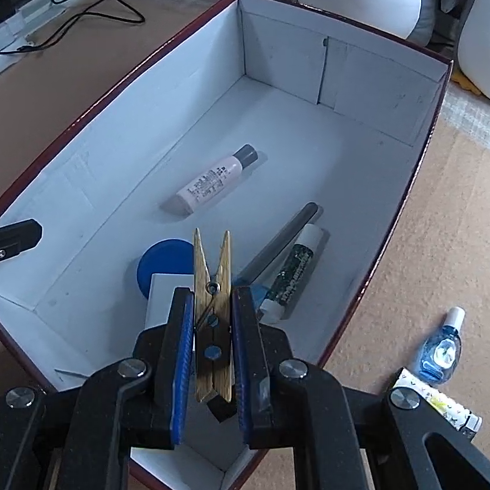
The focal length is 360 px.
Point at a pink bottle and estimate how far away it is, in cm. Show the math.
Pixel: (213, 180)
Edge pixels: (180, 205), (255, 150)
Size in pixels = sqrt((255 - 180)**2 + (205 - 150)**2) = 93 px
Actual size ~ 7.4 cm
Distance from the camera = focal length * actual size / size in pixels = 360 * 7.4 / 93 = 28.6 cm
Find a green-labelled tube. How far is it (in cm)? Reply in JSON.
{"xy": [296, 264], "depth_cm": 23.7}
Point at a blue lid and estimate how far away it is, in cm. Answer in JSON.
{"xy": [166, 258], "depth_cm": 24.7}
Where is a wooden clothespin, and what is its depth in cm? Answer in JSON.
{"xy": [212, 314], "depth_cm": 11.1}
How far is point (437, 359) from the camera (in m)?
0.192
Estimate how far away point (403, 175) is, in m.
0.278
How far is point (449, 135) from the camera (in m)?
0.297
